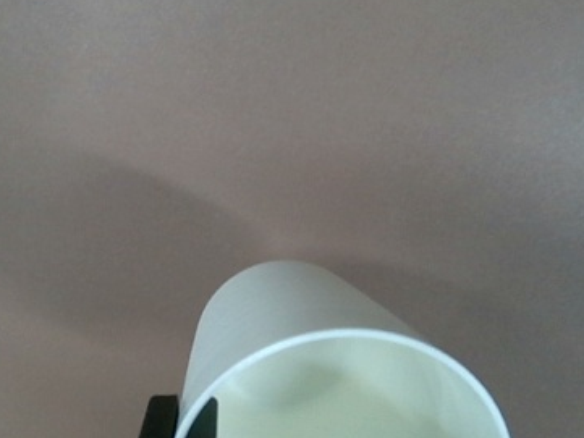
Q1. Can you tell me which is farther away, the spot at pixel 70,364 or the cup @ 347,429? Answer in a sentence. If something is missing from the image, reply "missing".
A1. Of the pair the spot at pixel 70,364 and the cup @ 347,429, the one farther out is the spot at pixel 70,364.

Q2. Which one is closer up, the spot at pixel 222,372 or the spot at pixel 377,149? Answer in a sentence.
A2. Of the spot at pixel 222,372 and the spot at pixel 377,149, the one in front from the camera's view is the spot at pixel 222,372.

